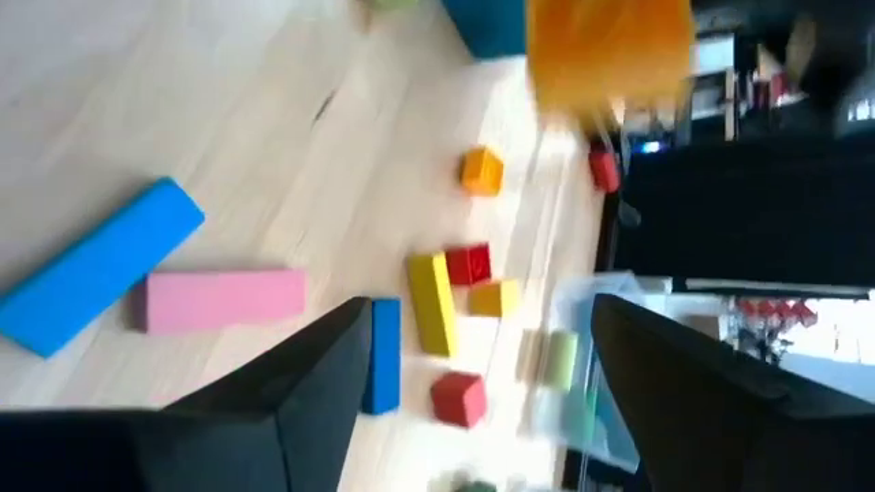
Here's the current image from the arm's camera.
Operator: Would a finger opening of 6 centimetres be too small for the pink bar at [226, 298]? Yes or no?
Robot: no
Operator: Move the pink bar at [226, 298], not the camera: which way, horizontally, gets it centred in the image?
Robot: right
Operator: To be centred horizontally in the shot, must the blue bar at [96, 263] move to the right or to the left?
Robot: right
